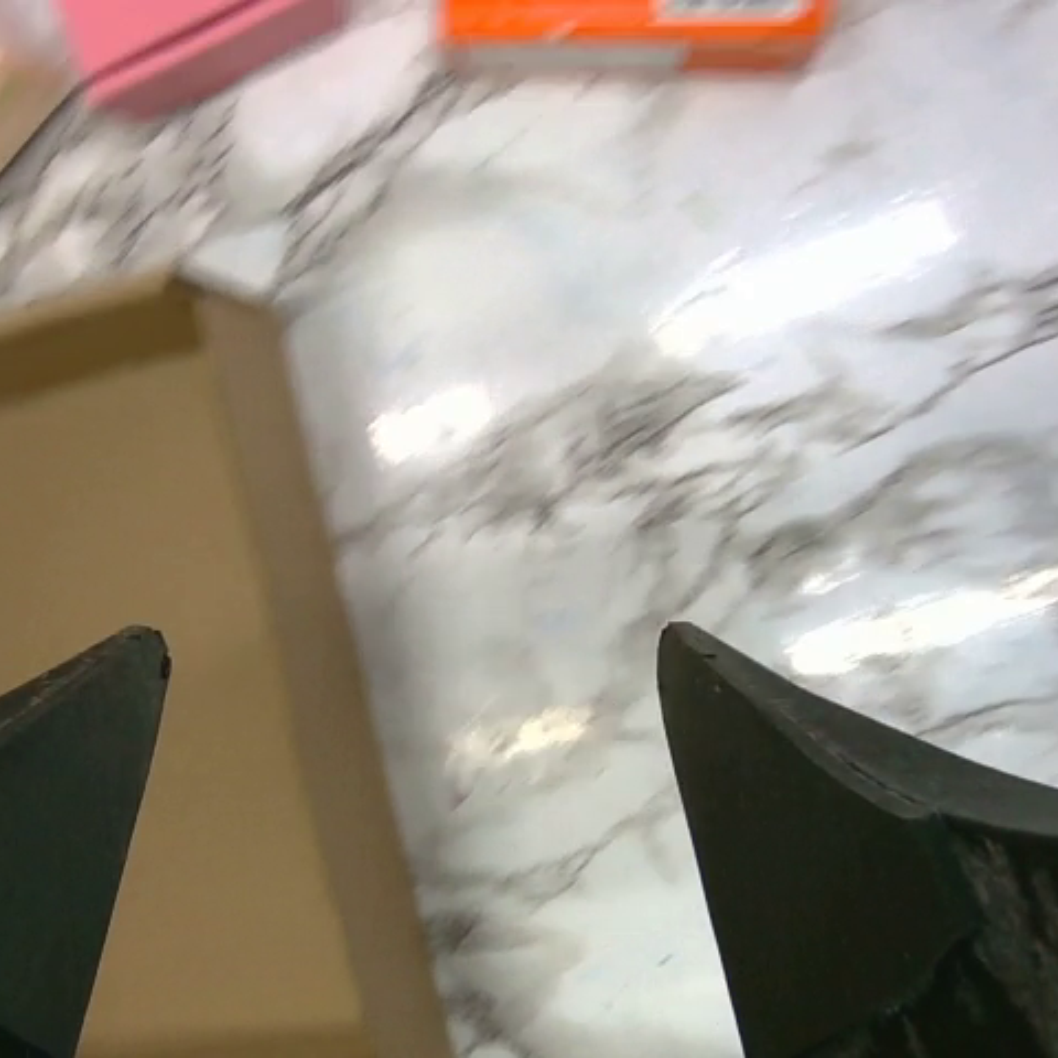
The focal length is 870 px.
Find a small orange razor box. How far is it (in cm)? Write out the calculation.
Pixel: (688, 34)
Opposite edges: (444, 35), (821, 35)
Size in the image = 821 - 444 = 377 px
Actual size ≈ 9.6 cm
Depth = focal length × actual size / size in the image = 870 × 9.6 / 377 = 22.2 cm
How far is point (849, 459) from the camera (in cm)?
24.2
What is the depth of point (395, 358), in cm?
26.9
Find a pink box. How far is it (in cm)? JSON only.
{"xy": [150, 56], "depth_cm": 25.2}
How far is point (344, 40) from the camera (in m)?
0.262
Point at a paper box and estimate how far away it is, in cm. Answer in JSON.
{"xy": [23, 486], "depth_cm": 30.6}
